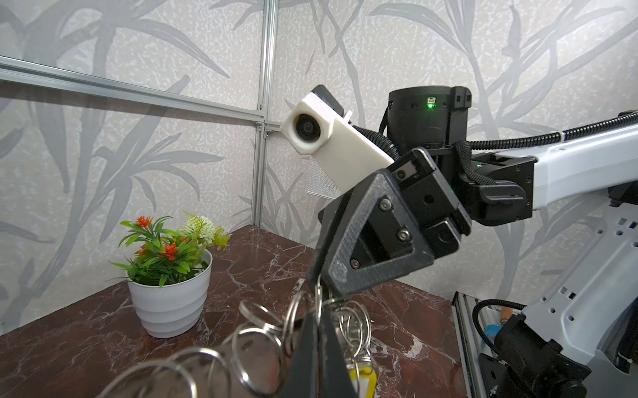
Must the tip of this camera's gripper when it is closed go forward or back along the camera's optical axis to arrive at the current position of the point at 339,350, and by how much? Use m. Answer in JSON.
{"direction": "back", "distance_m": 0.023}

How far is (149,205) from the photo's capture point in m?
0.552

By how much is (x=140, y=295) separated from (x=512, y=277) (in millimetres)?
836

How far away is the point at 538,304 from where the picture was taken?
32.4 centimetres

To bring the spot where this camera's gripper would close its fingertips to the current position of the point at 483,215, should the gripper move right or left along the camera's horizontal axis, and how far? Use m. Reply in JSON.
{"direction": "right", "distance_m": 0.156}

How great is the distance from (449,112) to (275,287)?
506mm

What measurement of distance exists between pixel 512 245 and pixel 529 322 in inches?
13.04

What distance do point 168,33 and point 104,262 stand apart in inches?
19.72

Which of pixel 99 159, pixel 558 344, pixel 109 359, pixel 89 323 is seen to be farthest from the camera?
pixel 99 159

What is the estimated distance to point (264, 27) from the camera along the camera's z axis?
74.0cm

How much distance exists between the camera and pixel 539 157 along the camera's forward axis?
0.214 meters

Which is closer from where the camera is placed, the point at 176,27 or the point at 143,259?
the point at 143,259

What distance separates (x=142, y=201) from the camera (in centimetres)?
53.6

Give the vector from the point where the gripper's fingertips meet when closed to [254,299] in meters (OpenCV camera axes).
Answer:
(-0.145, 0.166, 0.419)

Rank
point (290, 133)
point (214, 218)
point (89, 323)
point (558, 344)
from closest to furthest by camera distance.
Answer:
point (290, 133)
point (558, 344)
point (89, 323)
point (214, 218)

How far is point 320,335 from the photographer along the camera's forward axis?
0.256 ft

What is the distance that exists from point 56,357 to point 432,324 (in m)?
0.693

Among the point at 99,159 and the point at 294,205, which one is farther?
the point at 294,205

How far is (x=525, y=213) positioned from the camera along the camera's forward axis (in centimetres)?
21.7

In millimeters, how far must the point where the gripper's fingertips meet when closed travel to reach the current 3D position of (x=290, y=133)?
129

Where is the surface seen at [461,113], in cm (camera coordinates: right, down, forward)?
(13.4, -7.4, 20.9)

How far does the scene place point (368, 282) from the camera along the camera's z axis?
115 mm

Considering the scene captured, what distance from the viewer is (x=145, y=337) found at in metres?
0.391

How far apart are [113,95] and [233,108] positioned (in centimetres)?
29.9

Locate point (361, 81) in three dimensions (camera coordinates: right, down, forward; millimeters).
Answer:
(132, -329, 672)

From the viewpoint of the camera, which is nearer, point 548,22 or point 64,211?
point 64,211

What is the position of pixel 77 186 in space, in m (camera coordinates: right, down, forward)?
(-0.460, -0.021, 0.427)
